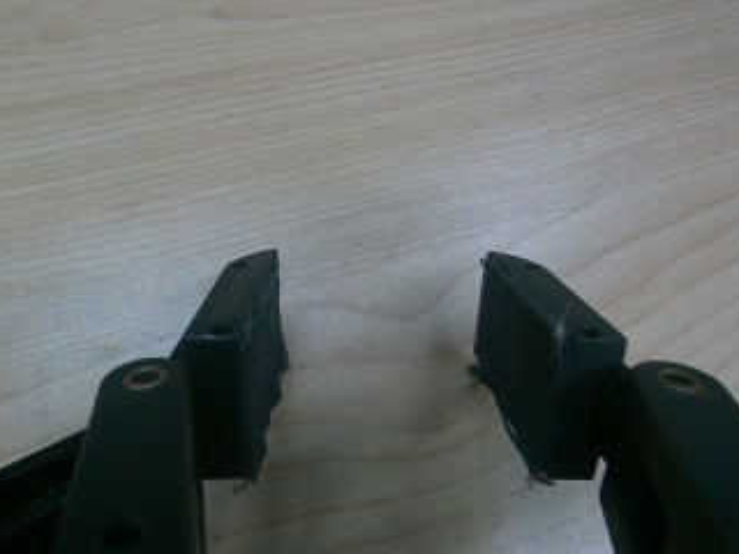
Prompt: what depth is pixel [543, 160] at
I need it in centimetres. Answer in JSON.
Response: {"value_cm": 13.9}

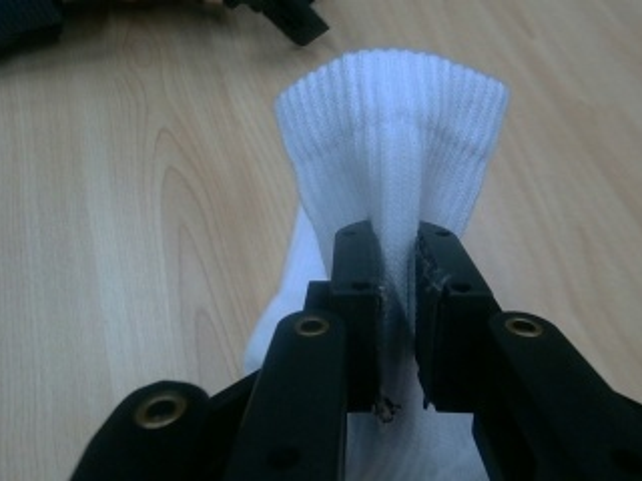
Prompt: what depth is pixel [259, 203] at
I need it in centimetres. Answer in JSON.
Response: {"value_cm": 25.2}

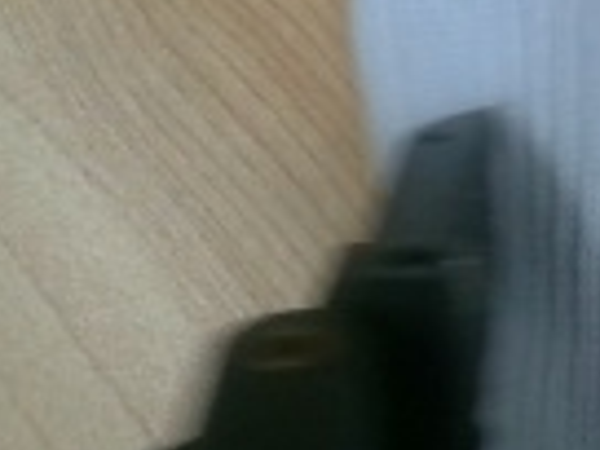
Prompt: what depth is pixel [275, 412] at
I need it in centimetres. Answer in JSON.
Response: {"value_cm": 6.8}

